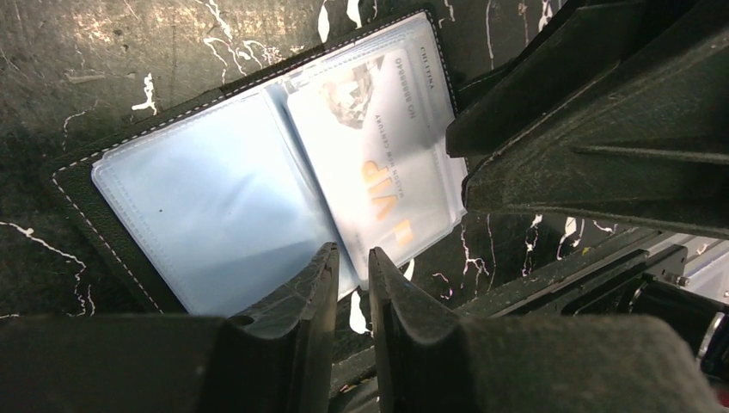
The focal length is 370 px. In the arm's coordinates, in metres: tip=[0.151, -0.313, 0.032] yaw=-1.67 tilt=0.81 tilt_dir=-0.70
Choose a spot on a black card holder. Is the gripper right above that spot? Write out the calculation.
Black card holder: at (67, 171)
Spot straight below the gripper: (342, 248)
Gap right in the picture ≈ -0.087 m
Gap up in the picture ≈ 0.039 m
Picture right, in the arm's axes = (cos(yaw), sin(yaw)) = (cos(-1.67), sin(-1.67)) = (-0.099, -0.995)
Picture up, in the arm's axes = (-sin(yaw), cos(yaw)) = (0.995, -0.099)
Move = gap right * picture right + gap up * picture up = -0.087 * (-0.099, -0.995) + 0.039 * (0.995, -0.099) = (0.047, 0.083) m
Goal = tip + move = (0.151, -0.313) + (0.047, 0.083) = (0.198, -0.230) m
Length of the move = sqrt(0.047^2 + 0.083^2) = 0.095 m
Lined up (within 0.02 m)? 0.095 >= 0.02, so no
